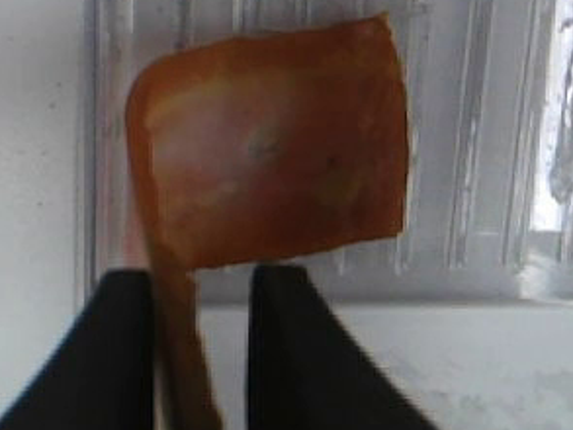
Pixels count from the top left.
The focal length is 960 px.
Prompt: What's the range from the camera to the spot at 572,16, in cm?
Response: Estimated at 18.0 cm.

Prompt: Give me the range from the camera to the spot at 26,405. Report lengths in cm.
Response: 8.7 cm from the camera.

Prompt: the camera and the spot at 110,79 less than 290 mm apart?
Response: yes

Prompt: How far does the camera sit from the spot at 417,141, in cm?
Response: Somewhere near 18.4 cm.

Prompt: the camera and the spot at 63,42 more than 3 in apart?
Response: yes

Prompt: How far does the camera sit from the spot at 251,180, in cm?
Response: That's 17.6 cm.

